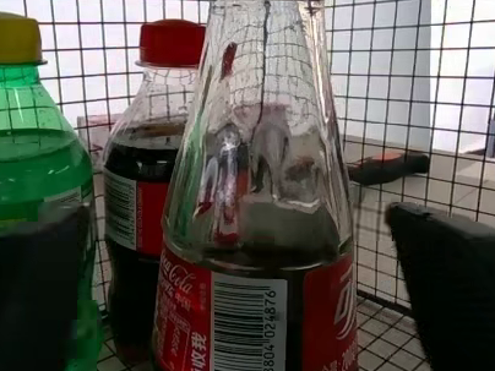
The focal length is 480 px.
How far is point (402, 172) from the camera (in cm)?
54.1
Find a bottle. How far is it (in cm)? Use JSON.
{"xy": [253, 341], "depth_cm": 10.5}
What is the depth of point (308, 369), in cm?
10.6
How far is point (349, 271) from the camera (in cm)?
11.4
